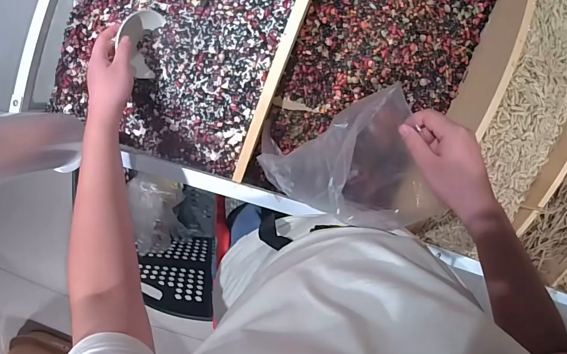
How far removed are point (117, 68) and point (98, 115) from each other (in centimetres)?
7.2

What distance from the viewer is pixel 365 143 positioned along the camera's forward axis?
619 millimetres

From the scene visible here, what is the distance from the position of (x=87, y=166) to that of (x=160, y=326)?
131.7 cm

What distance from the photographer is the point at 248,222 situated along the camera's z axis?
62.1 centimetres

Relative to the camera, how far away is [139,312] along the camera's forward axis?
0.356m

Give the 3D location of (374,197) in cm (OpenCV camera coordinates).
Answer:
(13.6, 2.8, 53.0)

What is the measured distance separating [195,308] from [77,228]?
1.952 ft

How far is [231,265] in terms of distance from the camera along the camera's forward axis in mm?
550

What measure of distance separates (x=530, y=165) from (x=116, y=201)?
0.643m

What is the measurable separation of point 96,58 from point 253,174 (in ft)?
1.109

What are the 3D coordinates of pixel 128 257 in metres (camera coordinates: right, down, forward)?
(-0.178, 0.090, 0.386)

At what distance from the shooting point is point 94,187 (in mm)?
394

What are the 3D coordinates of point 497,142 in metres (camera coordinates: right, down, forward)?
(0.346, -0.067, 0.518)

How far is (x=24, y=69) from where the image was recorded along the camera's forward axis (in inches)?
19.77

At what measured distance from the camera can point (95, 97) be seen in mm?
430

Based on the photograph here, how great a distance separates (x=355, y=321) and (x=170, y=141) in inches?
17.50

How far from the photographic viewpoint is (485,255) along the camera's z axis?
1.206ft

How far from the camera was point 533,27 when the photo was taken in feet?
1.415
